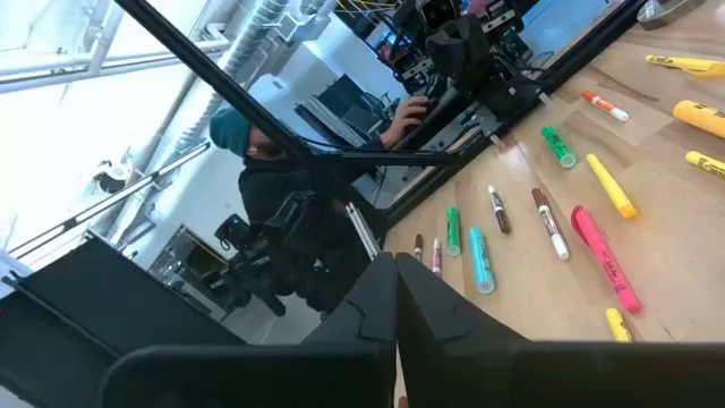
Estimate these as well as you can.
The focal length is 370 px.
depth excess of the point at <163, 60> over the point at <342, 246> (centimeters)	295.5
the point at <532, 119> distance from viewpoint (centimeters)	63.5
spatial distance the point at <453, 237> to the point at <412, 161> (centimeters)	26.4
depth reading for the point at <509, 244> (centimeters)	43.4
closest to lens, the point at <99, 205> or the point at <453, 237>	point at <453, 237>
the point at <412, 161> range from camera (centimeters)	75.9
true distance the point at <163, 60> to the point at <509, 244> (centimeters)	444.3
